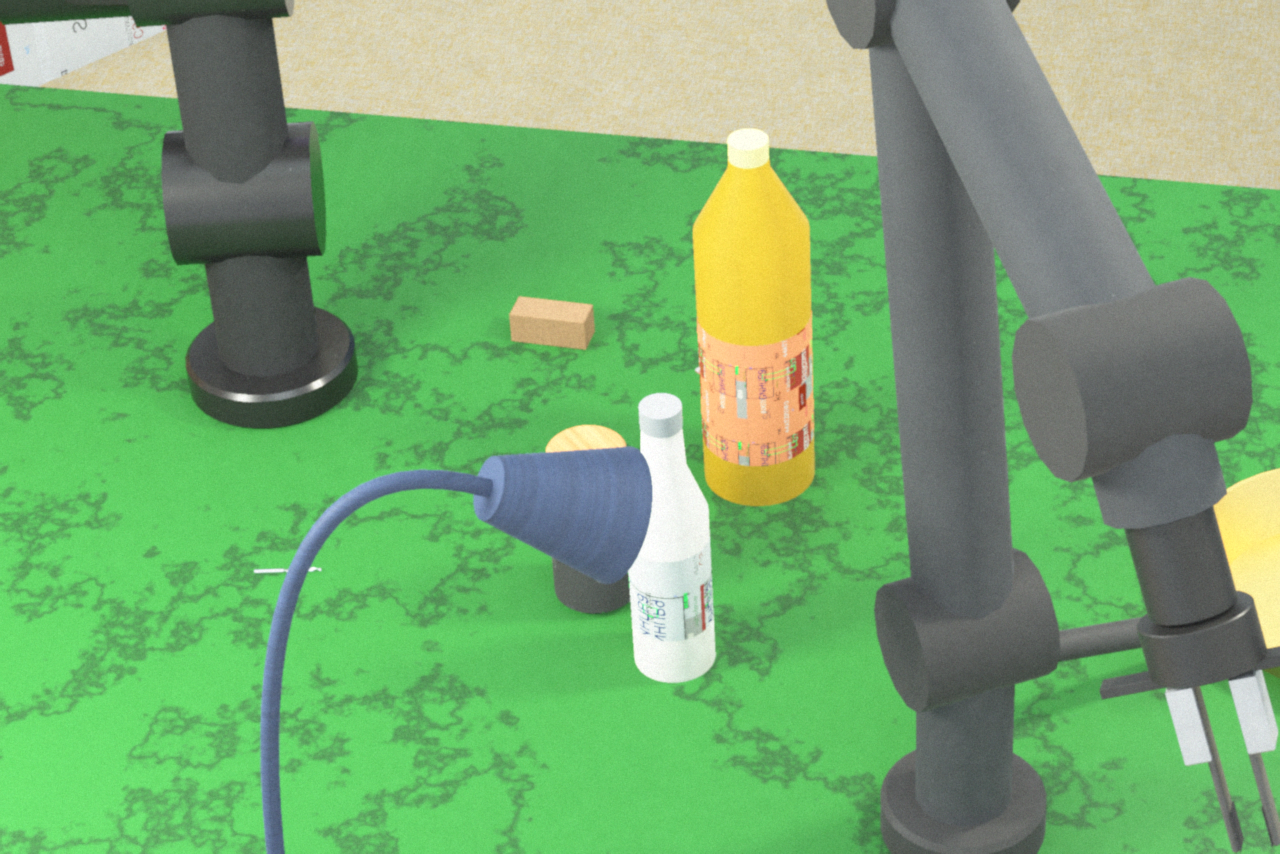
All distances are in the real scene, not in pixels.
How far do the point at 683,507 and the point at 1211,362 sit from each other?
66.2 cm

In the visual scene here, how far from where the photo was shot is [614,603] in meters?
2.244

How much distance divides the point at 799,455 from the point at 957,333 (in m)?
0.538

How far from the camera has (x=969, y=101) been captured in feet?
5.330

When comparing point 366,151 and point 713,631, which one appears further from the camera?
point 366,151

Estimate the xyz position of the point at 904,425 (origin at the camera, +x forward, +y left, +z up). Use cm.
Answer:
(185.8, -16.5, 0.1)

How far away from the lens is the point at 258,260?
239.7cm

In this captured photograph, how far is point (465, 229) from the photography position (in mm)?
2693

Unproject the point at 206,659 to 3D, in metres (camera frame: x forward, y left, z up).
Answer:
(2.236, 0.326, -0.175)

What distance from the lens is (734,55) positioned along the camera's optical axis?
4526mm

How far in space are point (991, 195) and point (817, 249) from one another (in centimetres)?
104.2

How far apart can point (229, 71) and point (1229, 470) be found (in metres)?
0.844

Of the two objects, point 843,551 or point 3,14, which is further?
point 3,14

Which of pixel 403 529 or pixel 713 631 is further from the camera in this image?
pixel 403 529

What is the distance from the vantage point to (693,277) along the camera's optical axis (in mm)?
2611

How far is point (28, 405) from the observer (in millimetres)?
2509

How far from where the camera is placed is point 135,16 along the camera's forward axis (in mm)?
2258

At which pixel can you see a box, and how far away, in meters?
[552,323], 2.524 meters
